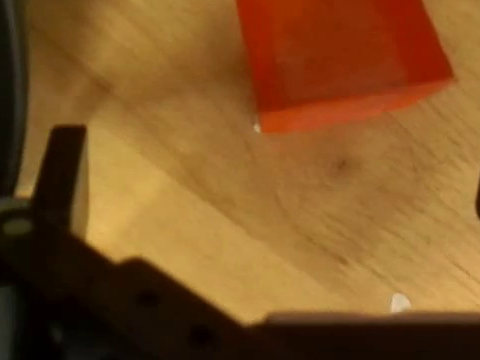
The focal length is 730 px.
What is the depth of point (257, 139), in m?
0.20
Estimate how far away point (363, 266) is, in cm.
21.3
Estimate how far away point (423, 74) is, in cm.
14.8
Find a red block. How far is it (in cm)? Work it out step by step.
Pixel: (346, 59)
Edge pixels: (247, 52), (427, 15)
Size in the image = √((427 − 247)² + (52 − 15)²) = 184 px
Actual size ≈ 3.9 cm
Depth = focal length × actual size / size in the image = 730 × 3.9 / 184 = 15.5 cm
